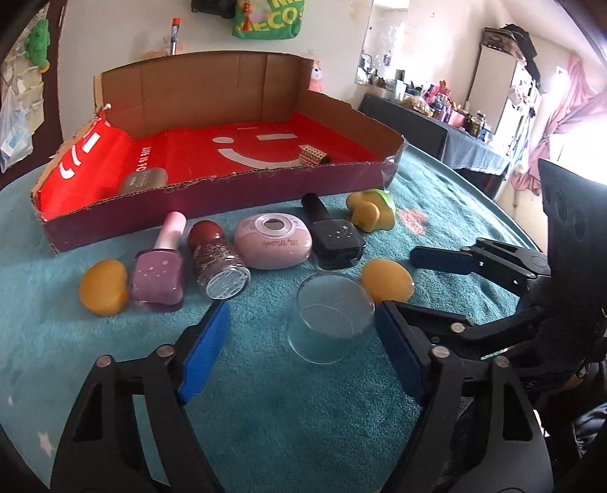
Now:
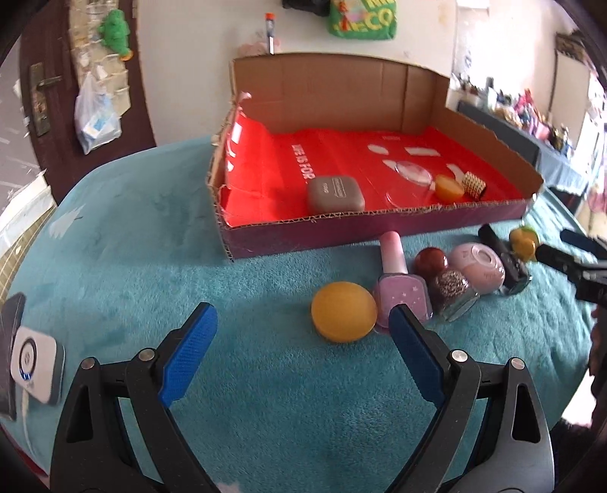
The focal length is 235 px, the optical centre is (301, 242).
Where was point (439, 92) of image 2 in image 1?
[304, 76]
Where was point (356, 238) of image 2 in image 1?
[143, 222]
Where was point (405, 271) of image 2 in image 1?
[166, 247]
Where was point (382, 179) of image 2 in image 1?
[206, 166]
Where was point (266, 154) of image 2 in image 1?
[113, 158]
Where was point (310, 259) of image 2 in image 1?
[108, 246]
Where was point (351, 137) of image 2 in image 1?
[203, 131]
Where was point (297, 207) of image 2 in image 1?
hidden
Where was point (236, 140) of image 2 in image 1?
[87, 150]
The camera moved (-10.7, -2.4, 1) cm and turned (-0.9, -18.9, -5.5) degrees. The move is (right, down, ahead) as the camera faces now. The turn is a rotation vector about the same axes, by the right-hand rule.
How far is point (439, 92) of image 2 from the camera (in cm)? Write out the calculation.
Same point in image 1: (304, 76)
Lens distortion: too large to triangulate
Depth by eye ~ 30.4 cm
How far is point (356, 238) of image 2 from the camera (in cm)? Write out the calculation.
Same point in image 1: (143, 222)
Lens distortion: too large to triangulate
Depth by eye ~ 17.4 cm
